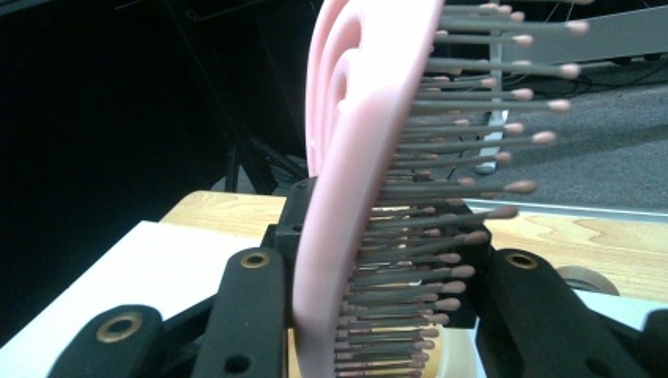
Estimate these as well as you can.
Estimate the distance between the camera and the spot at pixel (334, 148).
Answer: About 2.1 in.
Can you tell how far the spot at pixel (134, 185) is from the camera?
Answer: About 45.2 in.
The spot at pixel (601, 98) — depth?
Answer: About 58.1 in.
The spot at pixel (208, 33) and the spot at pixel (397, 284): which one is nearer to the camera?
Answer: The spot at pixel (397, 284).
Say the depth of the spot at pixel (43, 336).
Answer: About 15.0 in.
